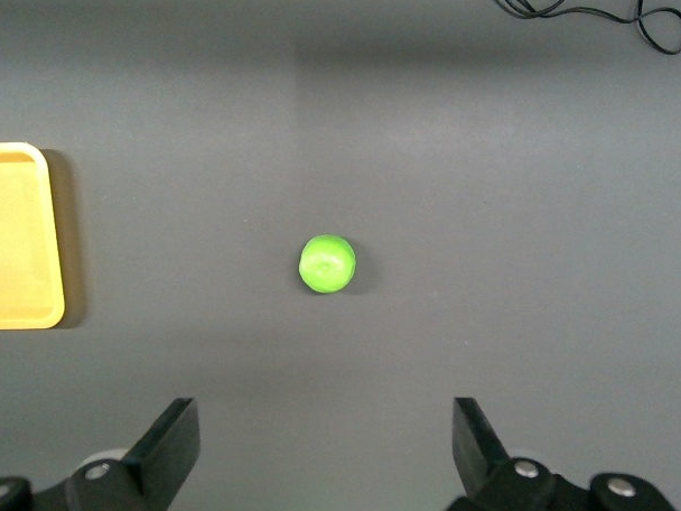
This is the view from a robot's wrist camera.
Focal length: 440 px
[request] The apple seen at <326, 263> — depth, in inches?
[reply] 22in
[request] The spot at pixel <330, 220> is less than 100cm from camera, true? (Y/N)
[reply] Y
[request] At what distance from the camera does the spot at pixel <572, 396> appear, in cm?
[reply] 64cm
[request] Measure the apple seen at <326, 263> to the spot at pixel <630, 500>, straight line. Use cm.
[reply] 48cm
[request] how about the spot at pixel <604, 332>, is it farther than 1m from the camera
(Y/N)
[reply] N
